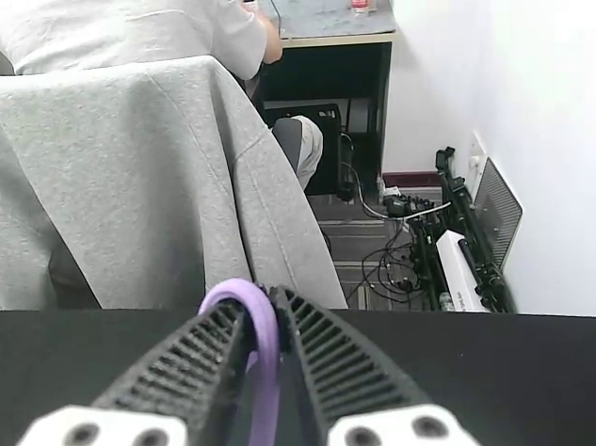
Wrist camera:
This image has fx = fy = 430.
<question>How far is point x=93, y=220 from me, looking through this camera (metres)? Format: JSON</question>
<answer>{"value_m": 0.562}</answer>
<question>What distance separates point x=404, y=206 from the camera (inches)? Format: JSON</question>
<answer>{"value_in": 66.6}</answer>
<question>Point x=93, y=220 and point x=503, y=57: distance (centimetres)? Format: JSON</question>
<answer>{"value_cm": 117.3}</answer>
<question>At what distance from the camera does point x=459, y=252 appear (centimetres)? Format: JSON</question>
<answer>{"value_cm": 127.7}</answer>
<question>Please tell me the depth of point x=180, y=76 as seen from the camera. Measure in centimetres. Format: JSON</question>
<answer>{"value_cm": 49.3}</answer>
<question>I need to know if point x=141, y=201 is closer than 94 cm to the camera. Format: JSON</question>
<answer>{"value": true}</answer>
